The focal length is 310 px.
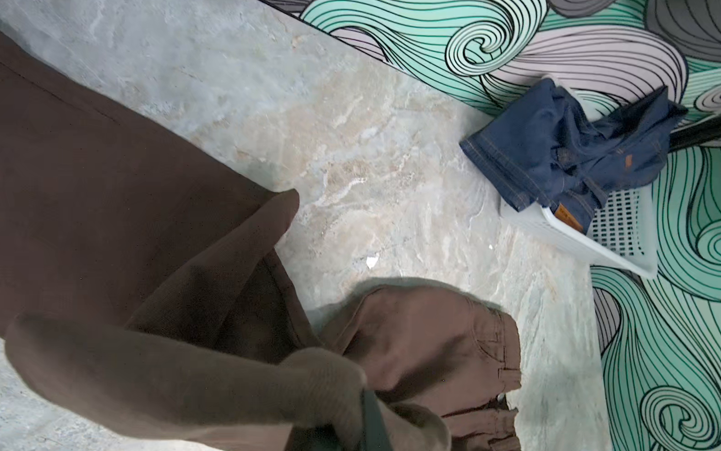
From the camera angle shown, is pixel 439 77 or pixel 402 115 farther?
pixel 439 77

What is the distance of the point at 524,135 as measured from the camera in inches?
19.57

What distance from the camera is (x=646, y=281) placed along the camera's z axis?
68.0 centimetres

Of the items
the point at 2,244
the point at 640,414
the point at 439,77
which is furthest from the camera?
the point at 640,414

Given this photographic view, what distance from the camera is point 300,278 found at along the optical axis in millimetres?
371

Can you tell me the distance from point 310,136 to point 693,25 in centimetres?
56.3

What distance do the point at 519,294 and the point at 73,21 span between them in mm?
710

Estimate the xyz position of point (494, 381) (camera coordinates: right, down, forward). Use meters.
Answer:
(0.192, 0.210, 0.456)

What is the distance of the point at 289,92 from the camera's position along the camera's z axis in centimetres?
41.2

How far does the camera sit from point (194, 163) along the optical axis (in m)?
0.328

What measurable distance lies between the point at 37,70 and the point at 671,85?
0.894m

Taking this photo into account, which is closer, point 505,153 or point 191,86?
point 191,86

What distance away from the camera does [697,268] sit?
2.033 ft

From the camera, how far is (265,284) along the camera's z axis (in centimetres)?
33.7

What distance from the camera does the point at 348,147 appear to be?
443mm

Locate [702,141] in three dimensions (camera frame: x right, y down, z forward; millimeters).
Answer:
(661, -152, 633)

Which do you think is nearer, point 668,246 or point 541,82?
point 541,82

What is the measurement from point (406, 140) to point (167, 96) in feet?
1.094

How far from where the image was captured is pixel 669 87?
56.7 cm

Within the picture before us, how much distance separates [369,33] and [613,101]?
19.10 inches

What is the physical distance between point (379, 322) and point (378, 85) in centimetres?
33.8

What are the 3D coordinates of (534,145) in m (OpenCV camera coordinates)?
(0.264, -0.114, 0.486)

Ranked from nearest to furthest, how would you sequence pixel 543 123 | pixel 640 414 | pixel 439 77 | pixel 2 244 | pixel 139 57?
pixel 2 244 → pixel 139 57 → pixel 543 123 → pixel 439 77 → pixel 640 414
